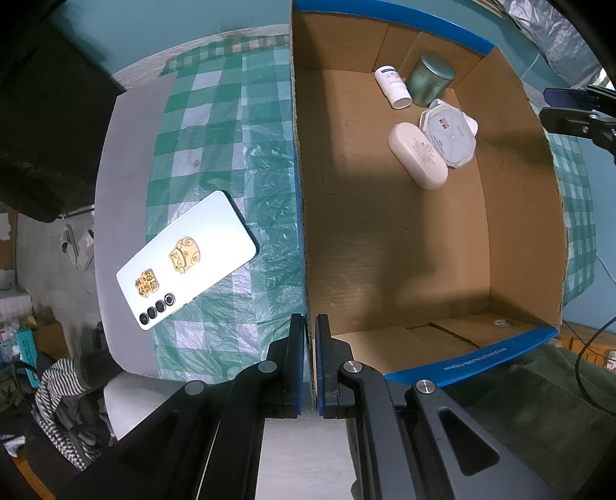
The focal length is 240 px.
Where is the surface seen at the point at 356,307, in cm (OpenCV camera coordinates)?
(4.7, 4.7, 21.5)

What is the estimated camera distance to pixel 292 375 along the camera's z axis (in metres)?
0.08

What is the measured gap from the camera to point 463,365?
4.49 inches

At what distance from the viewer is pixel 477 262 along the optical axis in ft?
0.72

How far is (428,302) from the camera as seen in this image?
0.22 m

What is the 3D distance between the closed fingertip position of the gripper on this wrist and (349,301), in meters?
0.09

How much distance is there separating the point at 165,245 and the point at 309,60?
0.26 meters

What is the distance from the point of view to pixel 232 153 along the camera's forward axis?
0.21 meters

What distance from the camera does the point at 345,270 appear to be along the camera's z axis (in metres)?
0.21

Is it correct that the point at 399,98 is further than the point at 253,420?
Yes

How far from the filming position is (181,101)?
21.1 cm

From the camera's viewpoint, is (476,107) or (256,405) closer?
(256,405)

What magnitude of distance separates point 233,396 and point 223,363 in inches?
6.96

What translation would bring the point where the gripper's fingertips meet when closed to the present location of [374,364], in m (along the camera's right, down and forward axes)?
(0.047, 0.039, 0.016)

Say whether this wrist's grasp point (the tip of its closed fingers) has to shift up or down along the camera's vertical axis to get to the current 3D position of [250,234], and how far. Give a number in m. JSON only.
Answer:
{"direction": "up", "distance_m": 0.056}

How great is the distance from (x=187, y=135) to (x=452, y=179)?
0.30m

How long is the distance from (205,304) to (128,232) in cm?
12.6

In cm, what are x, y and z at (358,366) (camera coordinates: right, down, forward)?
(1.9, 3.9, 7.8)

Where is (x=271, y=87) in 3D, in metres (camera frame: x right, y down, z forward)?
(-0.039, -0.192, 0.214)

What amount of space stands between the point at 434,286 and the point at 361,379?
0.19m

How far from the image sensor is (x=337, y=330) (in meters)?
0.21

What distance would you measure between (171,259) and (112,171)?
0.16 meters

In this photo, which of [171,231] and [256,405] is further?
[171,231]

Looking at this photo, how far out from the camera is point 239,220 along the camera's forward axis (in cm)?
21.3

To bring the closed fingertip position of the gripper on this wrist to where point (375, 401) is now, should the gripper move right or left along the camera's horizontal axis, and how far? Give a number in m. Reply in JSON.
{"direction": "right", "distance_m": 0.021}
